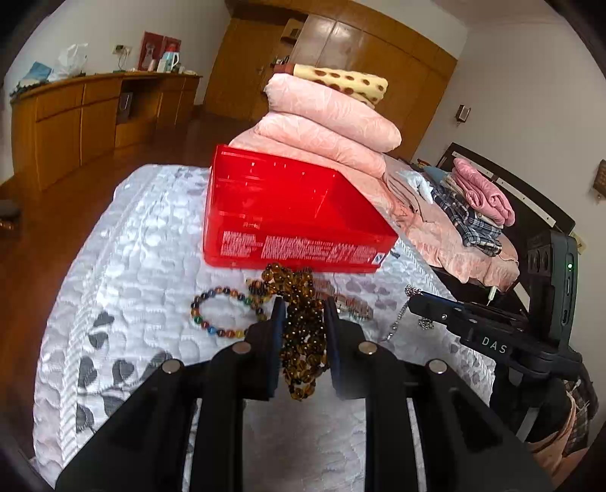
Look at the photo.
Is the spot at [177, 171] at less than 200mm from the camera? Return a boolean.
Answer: False
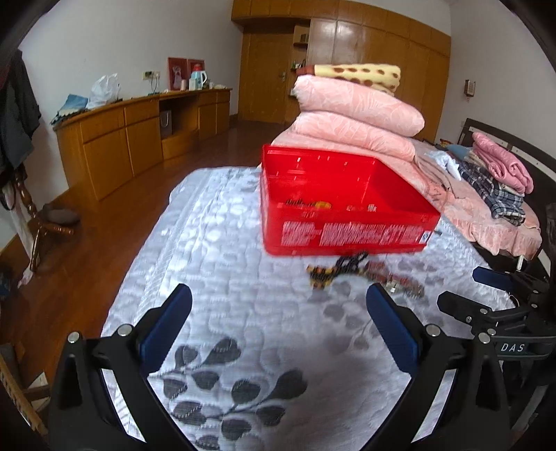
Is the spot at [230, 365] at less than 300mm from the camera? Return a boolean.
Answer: True
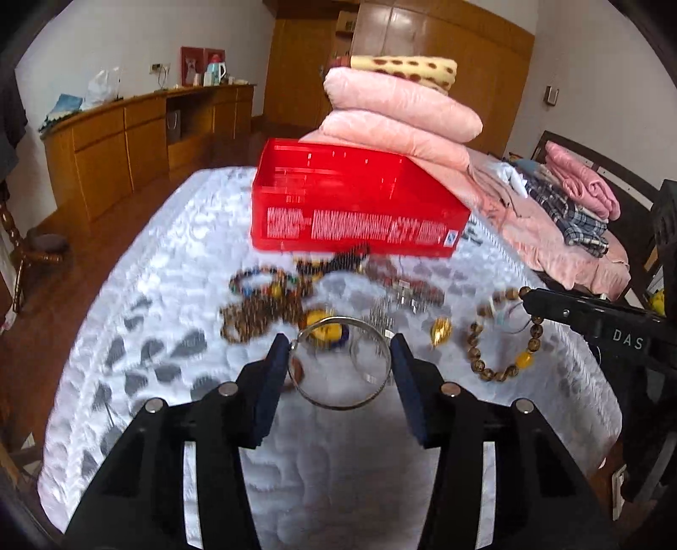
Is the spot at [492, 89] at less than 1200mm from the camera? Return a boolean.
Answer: False
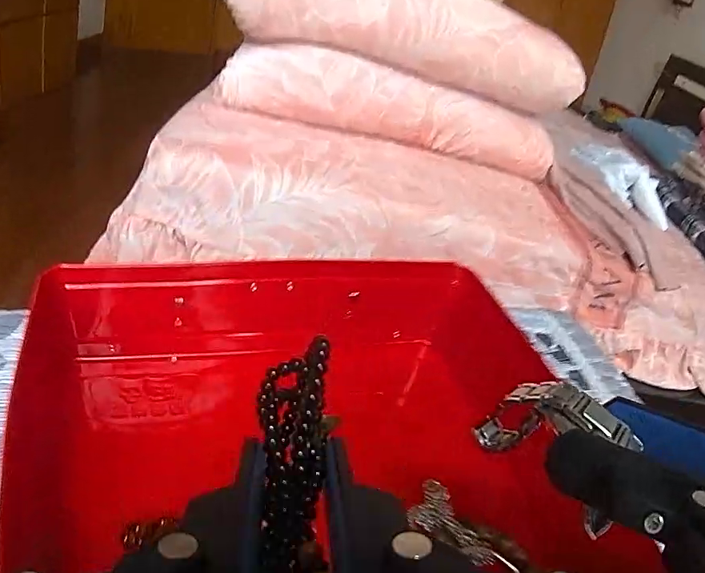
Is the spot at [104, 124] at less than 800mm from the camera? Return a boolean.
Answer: False
